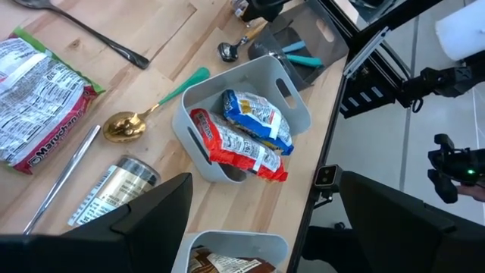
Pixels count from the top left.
Query: Gripper needs to face the can at x=114, y=190. What's the shift across and up/down?
1. right 5.8 in and up 3.3 in
2. left 5.8 in and up 3.3 in
3. right 5.8 in and down 3.3 in
4. left 5.8 in and down 3.3 in
Result: 4
Query: Camera distance of the gold spoon at x=125, y=125?
1. 12.1 in
2. 6.7 in
3. 3.7 in
4. 2.0 in
Result: 1
Query: How far past the fingertips, in the pointing direction, is the can at x=114, y=190?
1. 18.4 in
2. 4.9 in
3. 35.4 in
4. 9.5 in
Result: 2
Query: Which way is the gold spoon at x=125, y=125, left or right of the gripper jaws?
1. left
2. right
Result: 1
